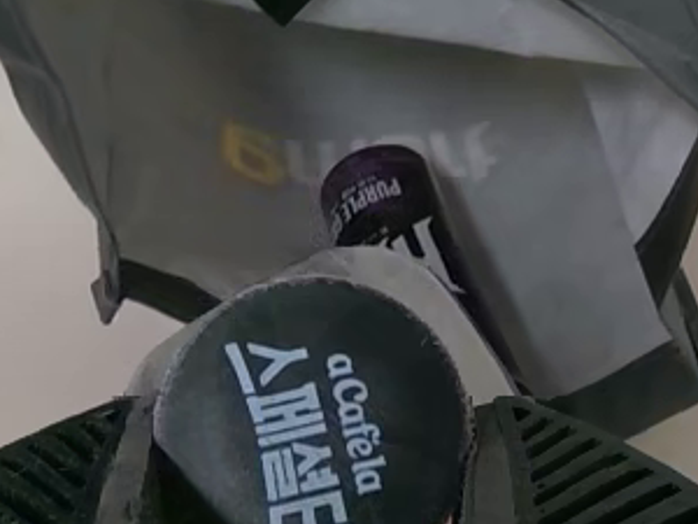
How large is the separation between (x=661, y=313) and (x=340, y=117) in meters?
0.252

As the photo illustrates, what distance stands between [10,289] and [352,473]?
40.1 centimetres

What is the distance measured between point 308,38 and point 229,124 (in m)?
0.084

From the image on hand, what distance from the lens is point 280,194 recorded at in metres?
0.471

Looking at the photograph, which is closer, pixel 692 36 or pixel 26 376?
pixel 692 36

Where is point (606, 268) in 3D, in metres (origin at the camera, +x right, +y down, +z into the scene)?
(0.113, 0.003, 0.398)

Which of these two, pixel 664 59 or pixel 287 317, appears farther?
pixel 664 59

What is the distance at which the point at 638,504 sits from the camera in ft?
0.299

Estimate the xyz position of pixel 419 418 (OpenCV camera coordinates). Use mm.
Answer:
(8, 18, 104)

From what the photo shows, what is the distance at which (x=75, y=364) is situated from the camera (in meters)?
0.437

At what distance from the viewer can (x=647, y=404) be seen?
0.340m

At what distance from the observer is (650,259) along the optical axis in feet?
1.004

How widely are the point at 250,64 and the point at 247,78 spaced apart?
0.033 ft

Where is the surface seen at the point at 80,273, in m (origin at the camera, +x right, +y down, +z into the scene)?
(-0.135, 0.007, 0.468)

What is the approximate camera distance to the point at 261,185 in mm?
472

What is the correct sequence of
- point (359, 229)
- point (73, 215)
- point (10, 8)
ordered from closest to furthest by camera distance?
point (10, 8)
point (359, 229)
point (73, 215)

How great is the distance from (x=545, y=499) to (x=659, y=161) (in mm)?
237

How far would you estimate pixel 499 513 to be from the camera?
9.1 cm

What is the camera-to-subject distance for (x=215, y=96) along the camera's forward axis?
498 millimetres

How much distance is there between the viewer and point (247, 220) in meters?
0.443

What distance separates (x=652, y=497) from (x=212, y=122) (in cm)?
41.7

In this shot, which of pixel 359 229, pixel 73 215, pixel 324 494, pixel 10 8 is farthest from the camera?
pixel 73 215
